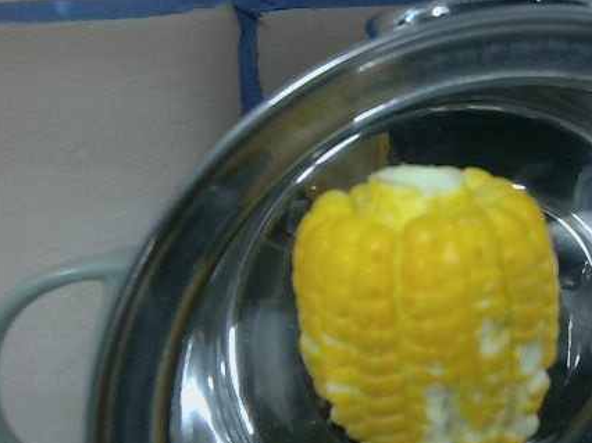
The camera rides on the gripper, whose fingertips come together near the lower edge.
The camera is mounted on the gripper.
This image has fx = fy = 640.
I'm the arm. In my wrist camera, how far is the corn at pixel x=428, y=290 above or below where I'm pointing (millimeters)?
Up 48 millimeters.

Estimate depth: the corn at pixel x=428, y=290. Report lengths in millimeters.
Roughly 106 millimeters.

